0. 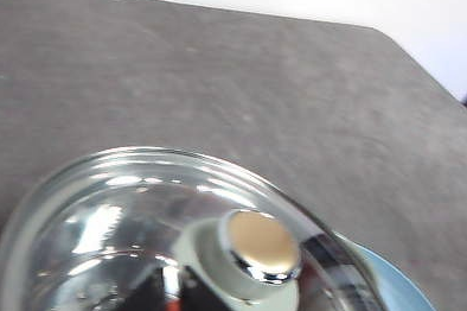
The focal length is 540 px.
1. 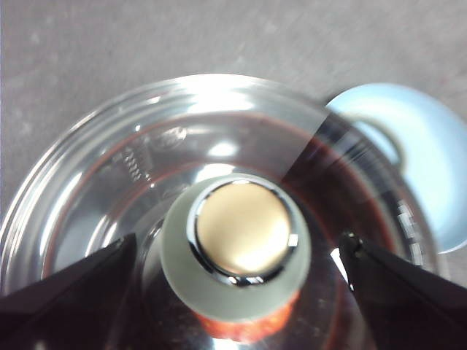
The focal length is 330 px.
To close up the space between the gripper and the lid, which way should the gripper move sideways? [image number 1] left
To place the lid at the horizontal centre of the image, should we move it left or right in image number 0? right
